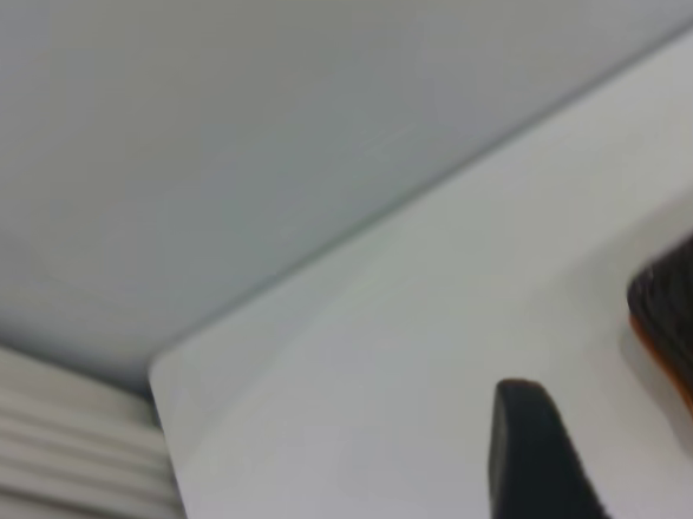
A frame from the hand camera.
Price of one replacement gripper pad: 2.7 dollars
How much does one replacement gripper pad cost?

One replacement gripper pad costs 2.7 dollars.

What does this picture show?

A blurry, tilted view of a plain white surface against a grey wall, with a dark object with an orange edge at the right, a dark rounded shape at the bottom and pale ridged bands at the lower left.

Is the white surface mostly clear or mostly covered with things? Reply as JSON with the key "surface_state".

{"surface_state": "mostly clear"}

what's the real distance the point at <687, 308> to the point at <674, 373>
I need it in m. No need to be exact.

~0.09 m

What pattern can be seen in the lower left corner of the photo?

Pale parallel ridges or stripes

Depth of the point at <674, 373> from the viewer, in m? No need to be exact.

~0.57 m

